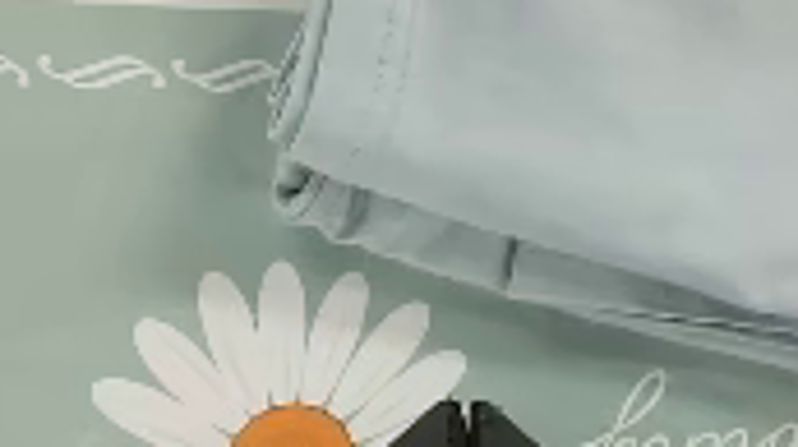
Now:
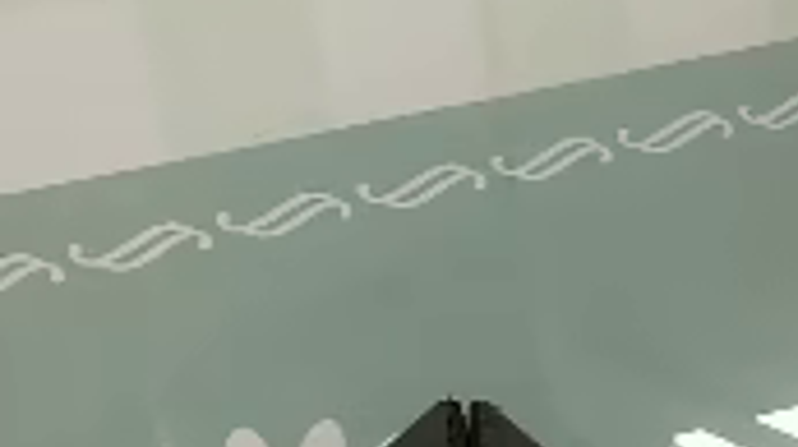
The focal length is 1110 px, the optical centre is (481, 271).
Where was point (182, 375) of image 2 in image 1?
[240, 201]
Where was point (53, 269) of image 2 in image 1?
[154, 80]
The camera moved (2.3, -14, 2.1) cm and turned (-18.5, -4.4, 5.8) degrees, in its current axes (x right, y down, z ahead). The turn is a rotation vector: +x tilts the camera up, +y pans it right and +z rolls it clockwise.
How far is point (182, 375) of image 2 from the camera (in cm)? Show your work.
In image 1: (240, 201)
Lens distortion: small
With the camera's turn undone = (240, 201) rotated by (18.5, 4.4, -5.8) degrees = (289, -153)
Disparity in y = -153 - 375 = -528 px
Pixels from centre = -153 - 271 = -424 px
Depth = (focal length × move down - pixels from centre × move ahead) / disparity = (1110 × (-14) - (-424) × 2.1) / (-528) = (-15540 - (-890.4)) / (-528) = -14649.6 / (-528) = 27.7 cm
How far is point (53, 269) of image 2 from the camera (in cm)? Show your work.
In image 1: (154, 80)
Lens distortion: small
With the camera's turn undone = (154, 80) rotated by (18.5, 4.4, -5.8) degrees = (176, -281)
Disparity in y = -281 - 269 = -550 px
Pixels from centre = -281 - 271 = -552 px
Depth = (focal length × move down - pixels from centre × move ahead) / disparity = (1110 × (-14) - (-552) × 2.1) / (-550) = (-15540 - (-1159.2)) / (-550) = -14380.8 / (-550) = 26.1 cm
